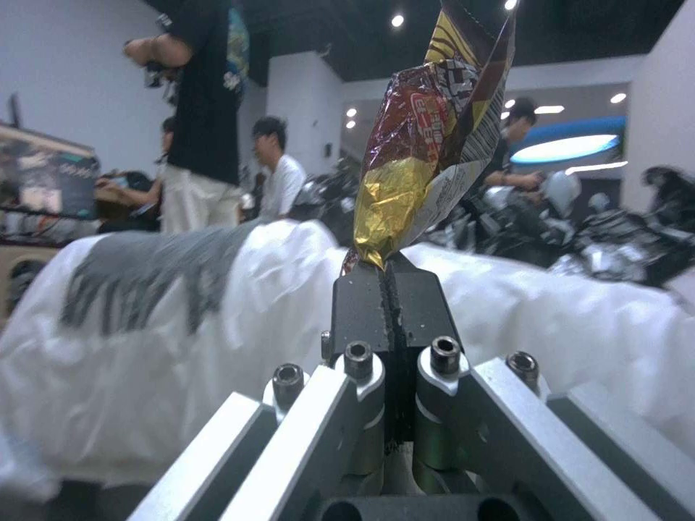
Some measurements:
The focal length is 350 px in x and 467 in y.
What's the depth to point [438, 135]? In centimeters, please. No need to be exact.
14cm
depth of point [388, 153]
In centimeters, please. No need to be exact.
14cm
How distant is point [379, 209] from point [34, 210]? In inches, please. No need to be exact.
87in
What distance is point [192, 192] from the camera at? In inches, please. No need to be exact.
51in
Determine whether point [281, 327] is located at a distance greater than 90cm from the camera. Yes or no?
no
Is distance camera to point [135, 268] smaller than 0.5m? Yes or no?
no
